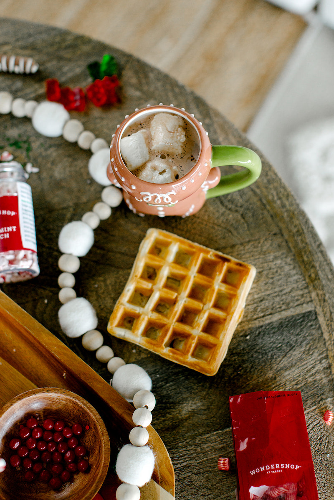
Operator: What is the depth value of the hot chocolate in mug? Reply in plain English.
Robot: I'd estimate 0.428 m.
Operator: The length of the hot chocolate in mug is what? Reply in plain English.
Robot: Estimated 0.131 m.
Operator: Estimate the white pom pom at pixel (x=135, y=464)'s real width, not how big it looks in the image. Reply in plain English.
Robot: roughly 0.031 m
Operator: Tell me how wide the golden brown waffle at pixel (x=181, y=301) is. Reply in plain English.
Robot: Close to 0.118 m.
Operator: Determine whether the golden brown waffle at pixel (x=181, y=301) or the white pom pom at pixel (x=135, y=464) is closer to the camera. Reply in plain English.
Robot: The white pom pom is closest.
